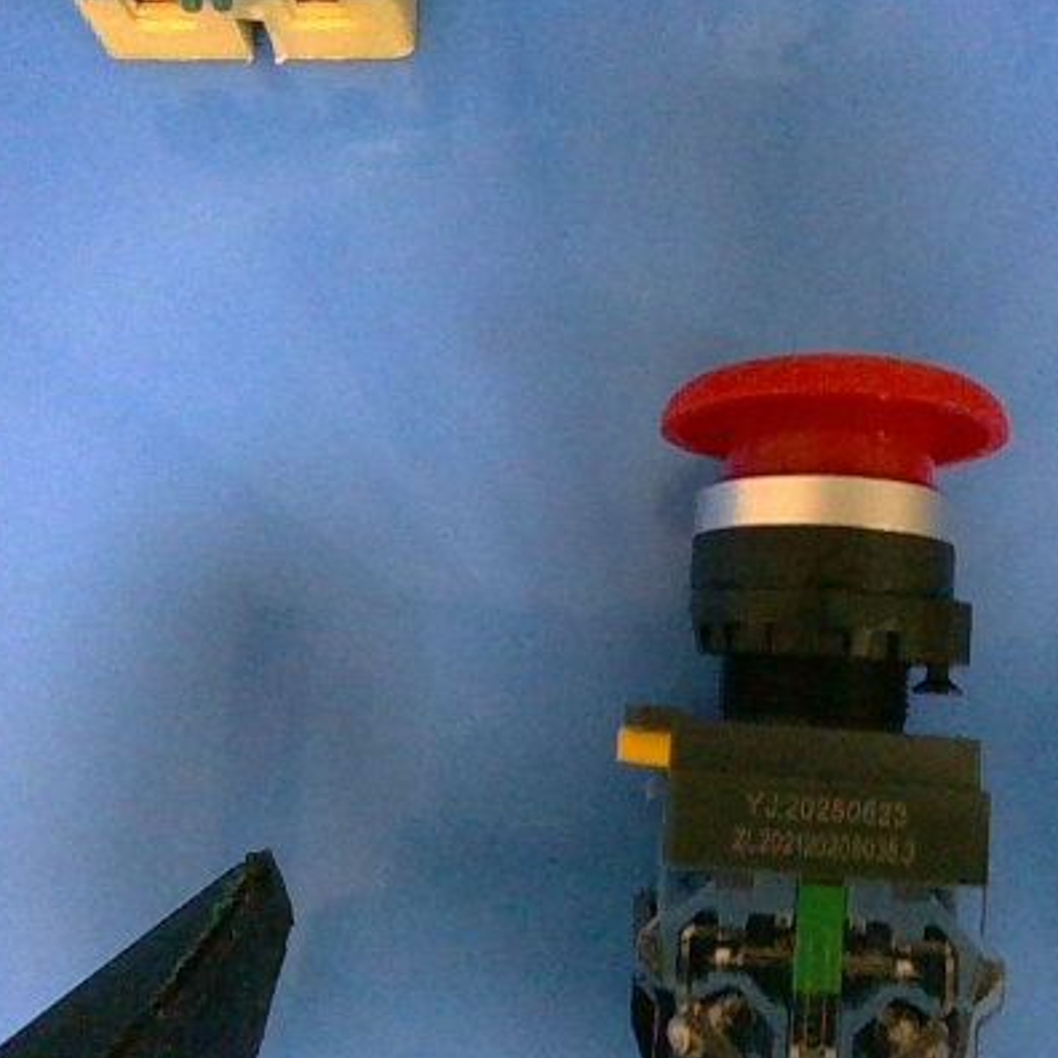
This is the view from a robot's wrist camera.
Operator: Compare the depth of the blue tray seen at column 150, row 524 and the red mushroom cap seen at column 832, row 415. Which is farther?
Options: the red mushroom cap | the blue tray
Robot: the blue tray
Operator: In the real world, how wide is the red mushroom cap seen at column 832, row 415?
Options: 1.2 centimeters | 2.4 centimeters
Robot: 1.2 centimeters
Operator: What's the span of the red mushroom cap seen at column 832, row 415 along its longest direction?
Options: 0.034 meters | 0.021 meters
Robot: 0.034 meters
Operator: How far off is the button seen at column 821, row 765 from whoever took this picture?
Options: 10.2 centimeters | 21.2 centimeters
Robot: 10.2 centimeters
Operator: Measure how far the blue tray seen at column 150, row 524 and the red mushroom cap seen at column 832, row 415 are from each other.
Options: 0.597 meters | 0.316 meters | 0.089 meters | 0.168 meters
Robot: 0.089 meters
